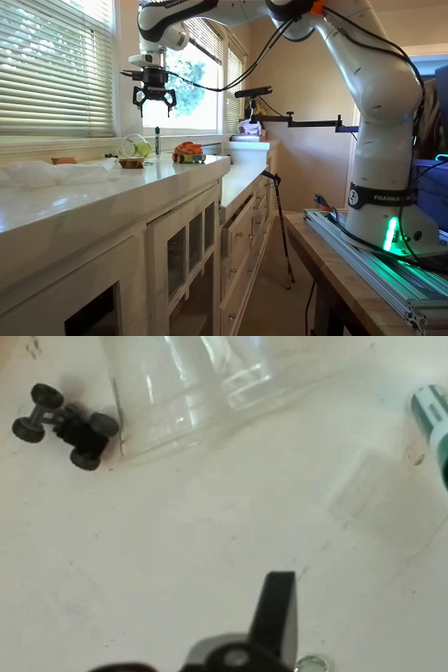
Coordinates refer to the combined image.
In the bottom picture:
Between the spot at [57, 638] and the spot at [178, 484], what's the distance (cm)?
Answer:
~11.1 cm
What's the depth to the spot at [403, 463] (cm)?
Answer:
It's about 29.0 cm away.
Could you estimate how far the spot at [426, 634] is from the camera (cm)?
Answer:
31.8 cm from the camera.
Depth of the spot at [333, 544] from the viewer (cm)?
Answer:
30.9 cm or so.
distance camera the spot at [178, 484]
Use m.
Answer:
Approximately 0.313 m.
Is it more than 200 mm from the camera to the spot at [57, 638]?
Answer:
Yes
